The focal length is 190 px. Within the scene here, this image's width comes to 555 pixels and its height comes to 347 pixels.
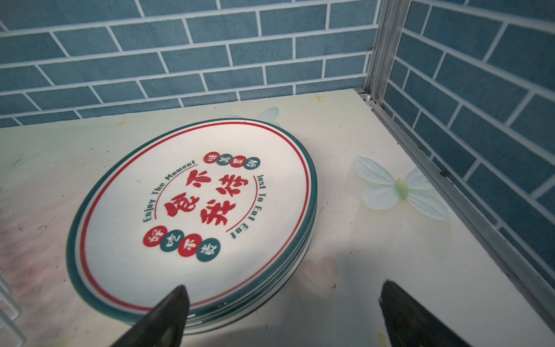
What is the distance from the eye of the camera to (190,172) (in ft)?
0.69

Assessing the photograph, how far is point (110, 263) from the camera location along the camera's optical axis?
0.14m

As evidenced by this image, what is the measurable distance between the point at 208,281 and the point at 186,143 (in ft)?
0.52

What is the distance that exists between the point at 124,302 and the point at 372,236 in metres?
0.20

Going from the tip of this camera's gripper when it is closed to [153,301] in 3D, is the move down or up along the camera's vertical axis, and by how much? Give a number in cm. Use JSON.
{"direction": "down", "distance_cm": 1.8}

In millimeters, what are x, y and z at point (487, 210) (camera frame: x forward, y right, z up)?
(248, 261, -33)

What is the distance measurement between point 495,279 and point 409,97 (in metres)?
0.30

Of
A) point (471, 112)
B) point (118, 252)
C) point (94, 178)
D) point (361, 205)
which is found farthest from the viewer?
point (94, 178)

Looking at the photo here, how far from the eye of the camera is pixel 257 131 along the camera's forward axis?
23.2 centimetres

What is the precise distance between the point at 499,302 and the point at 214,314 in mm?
213

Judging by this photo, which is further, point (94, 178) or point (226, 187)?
point (94, 178)

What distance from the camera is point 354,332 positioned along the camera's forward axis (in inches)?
5.64

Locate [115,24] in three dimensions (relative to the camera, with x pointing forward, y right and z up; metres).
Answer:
(0.327, -0.279, 0.246)

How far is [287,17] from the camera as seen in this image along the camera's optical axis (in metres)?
0.35

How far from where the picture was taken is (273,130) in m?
0.22

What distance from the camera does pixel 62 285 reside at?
179 mm

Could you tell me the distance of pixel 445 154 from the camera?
298mm

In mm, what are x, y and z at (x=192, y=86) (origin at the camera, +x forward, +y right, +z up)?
(405, -187, 186)

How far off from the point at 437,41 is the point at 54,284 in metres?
0.53

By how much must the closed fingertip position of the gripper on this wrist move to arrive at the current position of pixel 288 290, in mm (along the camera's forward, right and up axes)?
(70, 6, -35)

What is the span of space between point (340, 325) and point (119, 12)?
502 millimetres

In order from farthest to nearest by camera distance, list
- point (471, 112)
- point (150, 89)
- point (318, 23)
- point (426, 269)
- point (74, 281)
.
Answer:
1. point (150, 89)
2. point (318, 23)
3. point (471, 112)
4. point (426, 269)
5. point (74, 281)

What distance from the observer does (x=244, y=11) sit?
13.15 inches

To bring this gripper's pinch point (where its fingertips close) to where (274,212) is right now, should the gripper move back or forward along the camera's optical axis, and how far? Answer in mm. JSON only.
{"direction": "forward", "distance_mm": 72}

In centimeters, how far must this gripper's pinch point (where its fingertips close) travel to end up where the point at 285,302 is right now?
7.6

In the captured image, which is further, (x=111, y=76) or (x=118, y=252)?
(x=111, y=76)
